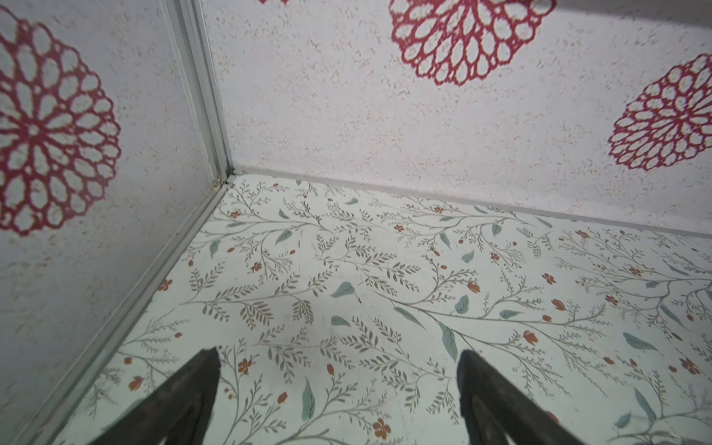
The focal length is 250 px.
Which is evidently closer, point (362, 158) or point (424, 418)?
point (424, 418)

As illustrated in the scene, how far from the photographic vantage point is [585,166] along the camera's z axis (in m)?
0.480

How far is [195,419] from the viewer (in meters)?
0.064

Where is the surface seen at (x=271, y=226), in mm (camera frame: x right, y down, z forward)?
(-132, 6, 380)

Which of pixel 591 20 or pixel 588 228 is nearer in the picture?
pixel 591 20

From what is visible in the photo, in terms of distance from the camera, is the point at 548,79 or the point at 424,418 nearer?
the point at 424,418

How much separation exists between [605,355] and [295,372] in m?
0.345

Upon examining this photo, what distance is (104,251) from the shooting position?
11.08 inches

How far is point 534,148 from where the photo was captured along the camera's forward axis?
0.463m

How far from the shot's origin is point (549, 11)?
346mm

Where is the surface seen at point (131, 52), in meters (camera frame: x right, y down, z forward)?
(-0.271, -0.192, 0.282)

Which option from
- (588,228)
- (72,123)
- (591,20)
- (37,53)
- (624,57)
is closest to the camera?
(37,53)

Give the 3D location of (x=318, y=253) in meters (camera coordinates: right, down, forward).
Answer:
(-0.055, 0.041, 0.355)

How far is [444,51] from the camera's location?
1.234 ft

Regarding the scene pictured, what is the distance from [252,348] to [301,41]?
393mm

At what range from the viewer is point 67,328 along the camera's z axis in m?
0.248

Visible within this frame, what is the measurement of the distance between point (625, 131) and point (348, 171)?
44.9cm

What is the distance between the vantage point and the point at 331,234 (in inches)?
15.07

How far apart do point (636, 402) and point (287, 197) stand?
475 millimetres

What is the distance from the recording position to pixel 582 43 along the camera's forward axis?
1.203ft

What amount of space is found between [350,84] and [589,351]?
0.449 m

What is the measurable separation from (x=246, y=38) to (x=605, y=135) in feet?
1.928

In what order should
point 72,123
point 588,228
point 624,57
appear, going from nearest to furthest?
point 72,123
point 624,57
point 588,228
